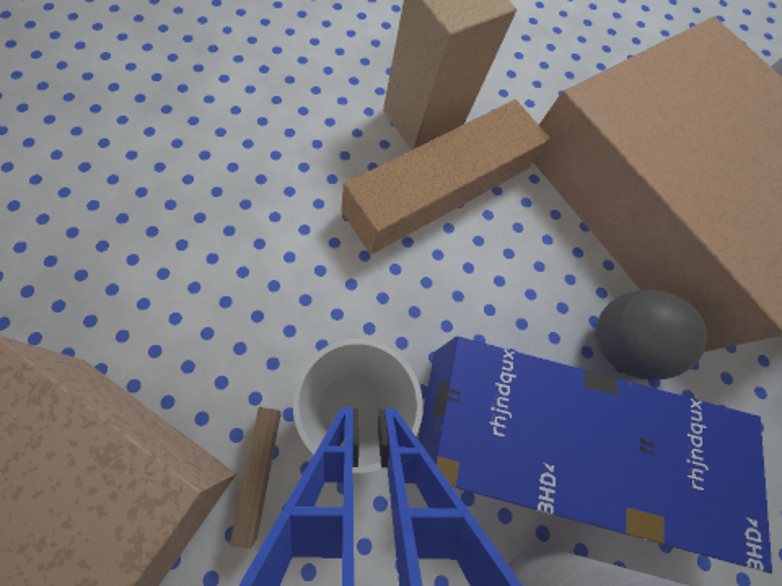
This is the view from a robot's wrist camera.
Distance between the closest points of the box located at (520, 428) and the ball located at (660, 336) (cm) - 1.1 cm
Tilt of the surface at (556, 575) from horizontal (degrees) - 83 degrees
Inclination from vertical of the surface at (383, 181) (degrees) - 90 degrees
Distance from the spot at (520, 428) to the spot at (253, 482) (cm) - 14.5 cm
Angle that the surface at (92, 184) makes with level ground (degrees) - 0 degrees
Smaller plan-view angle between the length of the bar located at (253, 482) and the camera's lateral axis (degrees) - 84 degrees
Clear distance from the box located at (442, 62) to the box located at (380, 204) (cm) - 1.5 cm
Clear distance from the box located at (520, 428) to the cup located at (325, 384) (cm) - 1.6 cm
